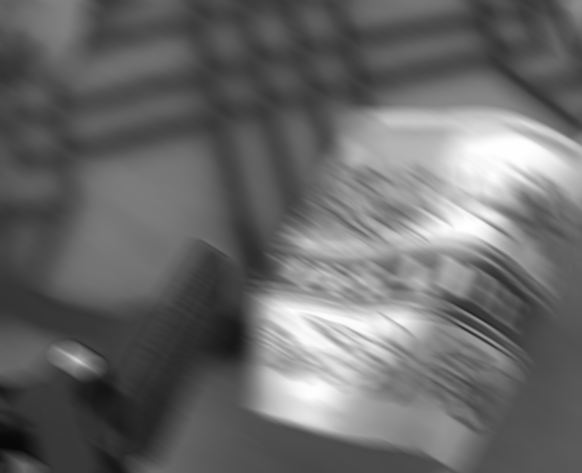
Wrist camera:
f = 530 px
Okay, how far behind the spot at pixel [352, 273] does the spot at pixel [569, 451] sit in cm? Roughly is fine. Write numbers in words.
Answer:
Three centimetres
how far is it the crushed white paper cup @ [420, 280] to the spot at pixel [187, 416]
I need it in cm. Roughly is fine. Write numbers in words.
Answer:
Eight centimetres
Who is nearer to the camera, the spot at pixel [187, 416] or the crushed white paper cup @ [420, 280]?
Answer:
The crushed white paper cup @ [420, 280]
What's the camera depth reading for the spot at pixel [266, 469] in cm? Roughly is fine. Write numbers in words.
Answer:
Fifteen centimetres
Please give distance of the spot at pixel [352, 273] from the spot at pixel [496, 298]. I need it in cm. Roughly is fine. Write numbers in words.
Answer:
Three centimetres
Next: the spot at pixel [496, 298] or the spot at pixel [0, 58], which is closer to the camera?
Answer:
The spot at pixel [496, 298]
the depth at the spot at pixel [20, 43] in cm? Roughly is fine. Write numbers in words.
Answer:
Fifteen centimetres
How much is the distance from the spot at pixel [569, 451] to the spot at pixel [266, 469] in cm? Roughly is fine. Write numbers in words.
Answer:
Ten centimetres
